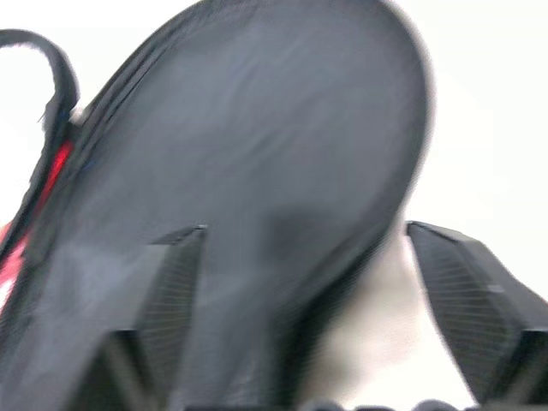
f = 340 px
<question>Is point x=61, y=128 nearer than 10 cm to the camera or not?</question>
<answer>No</answer>
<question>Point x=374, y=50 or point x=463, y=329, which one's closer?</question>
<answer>Point x=463, y=329</answer>
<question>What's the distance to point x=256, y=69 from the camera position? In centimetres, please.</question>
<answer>Approx. 16.9 cm</answer>
